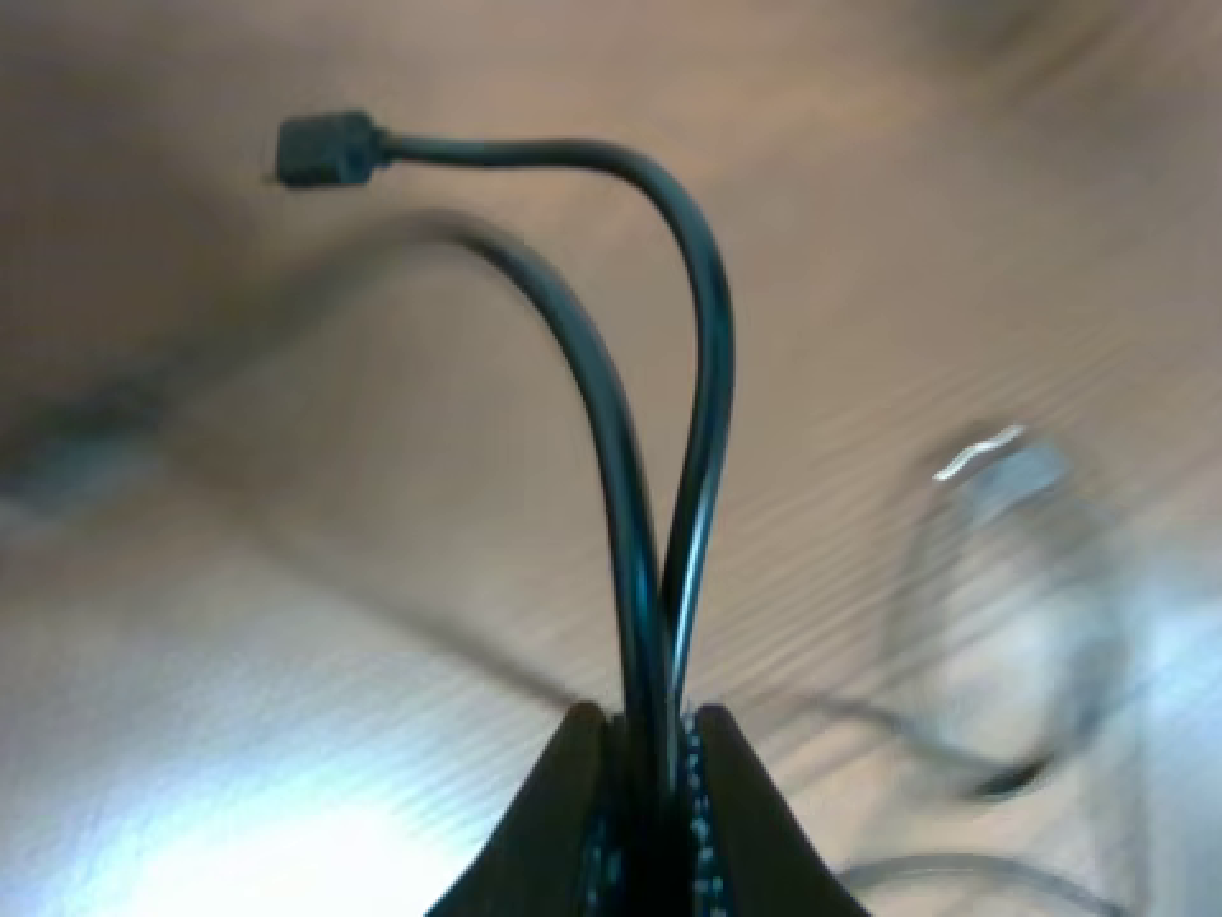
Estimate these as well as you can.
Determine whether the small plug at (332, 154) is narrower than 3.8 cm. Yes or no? Yes
